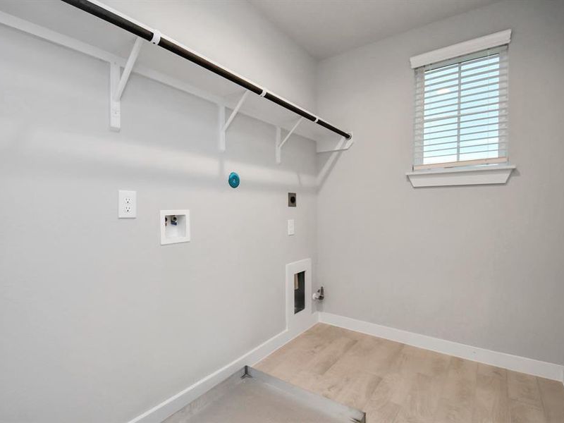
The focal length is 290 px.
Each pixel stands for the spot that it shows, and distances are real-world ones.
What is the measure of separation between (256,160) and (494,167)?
1.58 meters

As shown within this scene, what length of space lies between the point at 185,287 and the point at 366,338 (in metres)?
1.60

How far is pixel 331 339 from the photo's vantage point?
2.39m

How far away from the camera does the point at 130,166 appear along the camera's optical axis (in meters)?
1.33

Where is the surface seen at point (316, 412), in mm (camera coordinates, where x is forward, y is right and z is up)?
(1513, 173, -1028)

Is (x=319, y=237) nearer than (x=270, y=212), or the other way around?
(x=270, y=212)

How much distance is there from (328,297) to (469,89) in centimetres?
197

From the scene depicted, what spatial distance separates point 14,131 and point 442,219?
96.3 inches

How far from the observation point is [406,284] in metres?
2.35

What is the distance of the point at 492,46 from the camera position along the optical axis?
200 centimetres

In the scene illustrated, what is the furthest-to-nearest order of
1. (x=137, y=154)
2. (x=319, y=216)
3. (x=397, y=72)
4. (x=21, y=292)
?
(x=319, y=216)
(x=397, y=72)
(x=137, y=154)
(x=21, y=292)

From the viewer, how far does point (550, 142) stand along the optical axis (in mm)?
1849

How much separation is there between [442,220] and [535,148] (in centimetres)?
69

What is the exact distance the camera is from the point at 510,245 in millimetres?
1974

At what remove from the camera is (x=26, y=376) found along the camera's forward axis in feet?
3.36

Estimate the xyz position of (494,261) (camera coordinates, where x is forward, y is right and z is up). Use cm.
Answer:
(202, 144, -34)

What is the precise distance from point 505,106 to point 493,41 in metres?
0.43

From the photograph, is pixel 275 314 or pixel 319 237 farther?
pixel 319 237

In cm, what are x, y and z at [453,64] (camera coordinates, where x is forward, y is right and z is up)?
(216, 124, 106)

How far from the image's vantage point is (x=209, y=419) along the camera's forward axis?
145 centimetres

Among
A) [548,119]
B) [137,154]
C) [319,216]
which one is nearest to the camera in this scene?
[137,154]

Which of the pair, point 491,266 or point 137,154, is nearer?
point 137,154

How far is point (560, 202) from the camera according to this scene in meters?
1.83
